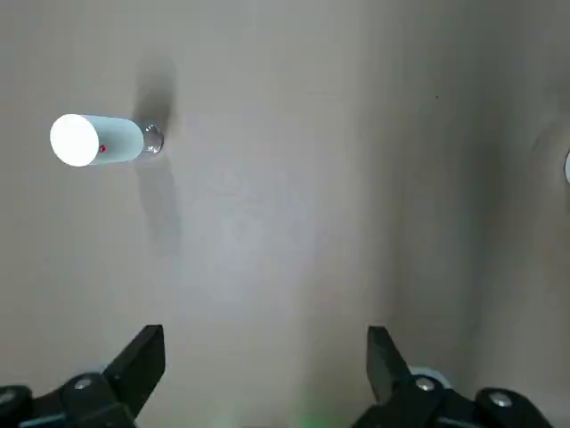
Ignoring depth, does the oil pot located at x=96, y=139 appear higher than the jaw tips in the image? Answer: Yes.
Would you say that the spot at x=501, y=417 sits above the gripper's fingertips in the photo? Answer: No.
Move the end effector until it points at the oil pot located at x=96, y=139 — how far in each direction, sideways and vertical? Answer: Centering the claw on the oil pot located at x=96, y=139 means moving it 21.4 cm to the left and 11.1 cm up.
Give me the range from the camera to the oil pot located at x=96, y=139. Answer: The distance from the camera to the oil pot located at x=96, y=139 comes out to 39.3 cm.
